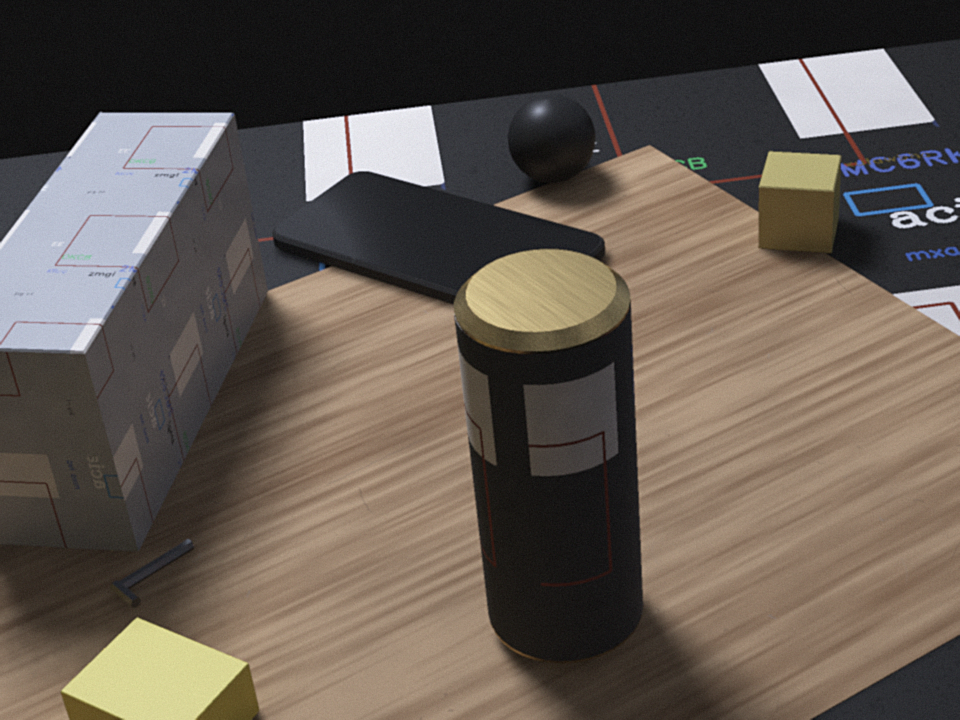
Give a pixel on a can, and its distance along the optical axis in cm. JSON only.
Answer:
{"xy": [553, 451], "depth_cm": 50.1}

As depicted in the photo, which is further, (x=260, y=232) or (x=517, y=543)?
(x=260, y=232)

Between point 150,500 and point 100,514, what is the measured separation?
0.02m

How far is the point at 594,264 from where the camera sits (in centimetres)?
50.8

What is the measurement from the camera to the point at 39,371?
0.58m

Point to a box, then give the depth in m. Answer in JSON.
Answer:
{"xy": [120, 324], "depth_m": 0.599}

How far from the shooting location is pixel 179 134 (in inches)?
27.47

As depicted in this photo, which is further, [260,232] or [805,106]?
[805,106]

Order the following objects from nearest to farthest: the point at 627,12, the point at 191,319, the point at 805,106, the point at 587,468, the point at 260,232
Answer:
the point at 587,468 < the point at 191,319 < the point at 260,232 < the point at 805,106 < the point at 627,12

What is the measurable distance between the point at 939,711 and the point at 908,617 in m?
0.04

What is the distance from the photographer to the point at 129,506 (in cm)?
61.2

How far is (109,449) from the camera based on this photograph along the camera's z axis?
0.59 meters

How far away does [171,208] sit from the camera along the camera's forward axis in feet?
2.12

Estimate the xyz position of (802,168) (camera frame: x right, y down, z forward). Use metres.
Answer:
(0.144, -0.086, 0.748)

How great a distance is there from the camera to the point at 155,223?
2.094ft

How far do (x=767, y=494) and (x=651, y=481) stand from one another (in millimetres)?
43

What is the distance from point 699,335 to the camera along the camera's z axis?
0.71m

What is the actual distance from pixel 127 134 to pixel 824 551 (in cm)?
33.3

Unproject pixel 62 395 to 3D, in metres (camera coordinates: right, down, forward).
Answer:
(-0.145, 0.012, 0.583)
